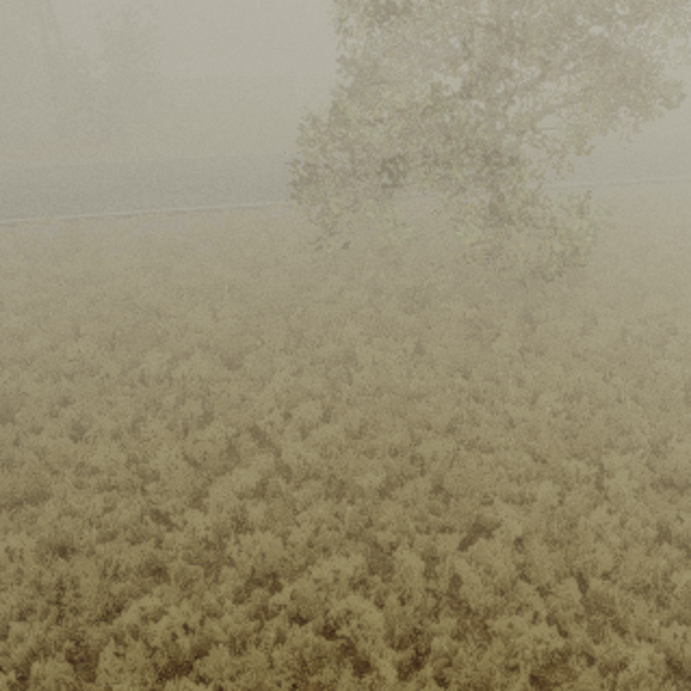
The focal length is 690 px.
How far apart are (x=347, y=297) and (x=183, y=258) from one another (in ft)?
16.8

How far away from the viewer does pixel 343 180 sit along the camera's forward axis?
1638 centimetres

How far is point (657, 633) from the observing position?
311 inches

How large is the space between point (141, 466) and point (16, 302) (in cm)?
764

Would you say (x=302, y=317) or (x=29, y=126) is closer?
(x=302, y=317)

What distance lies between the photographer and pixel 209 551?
396 inches

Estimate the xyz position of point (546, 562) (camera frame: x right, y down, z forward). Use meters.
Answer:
(2.52, 2.66, 8.61)

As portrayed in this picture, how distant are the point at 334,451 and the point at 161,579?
3058 millimetres

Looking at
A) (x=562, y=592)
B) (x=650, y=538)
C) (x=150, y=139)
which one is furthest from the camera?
(x=150, y=139)

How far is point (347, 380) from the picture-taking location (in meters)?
13.5

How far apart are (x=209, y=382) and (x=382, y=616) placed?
6.84 metres

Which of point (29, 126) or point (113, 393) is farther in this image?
point (29, 126)

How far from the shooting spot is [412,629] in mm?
8552

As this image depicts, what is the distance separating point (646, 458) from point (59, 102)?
32556mm

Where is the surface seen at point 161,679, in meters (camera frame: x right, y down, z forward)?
(-2.01, 3.70, 8.42)

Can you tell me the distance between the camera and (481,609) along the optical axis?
856 cm

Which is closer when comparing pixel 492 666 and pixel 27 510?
pixel 492 666

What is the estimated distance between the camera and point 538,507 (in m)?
9.55

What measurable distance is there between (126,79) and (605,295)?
2789 centimetres

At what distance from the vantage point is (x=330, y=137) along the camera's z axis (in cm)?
1469

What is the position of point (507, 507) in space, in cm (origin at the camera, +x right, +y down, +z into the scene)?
(234, 228, 988)

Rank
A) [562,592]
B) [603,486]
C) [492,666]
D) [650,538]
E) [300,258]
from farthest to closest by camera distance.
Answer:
[300,258] > [603,486] > [650,538] > [562,592] > [492,666]

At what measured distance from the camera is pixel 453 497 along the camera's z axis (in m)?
10.5
